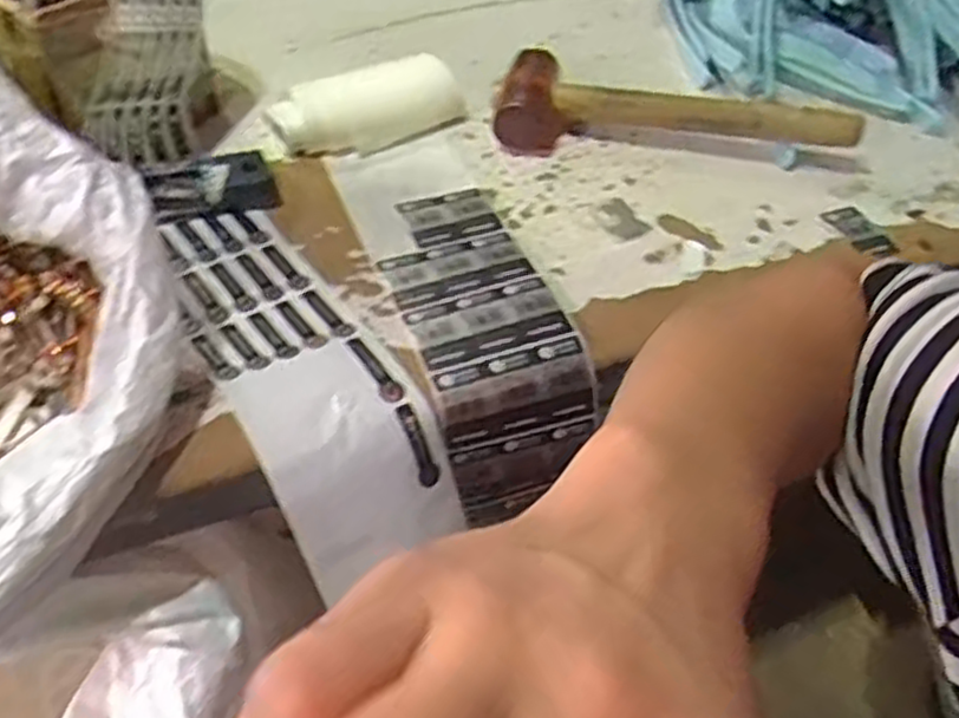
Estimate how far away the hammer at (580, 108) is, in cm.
72.4
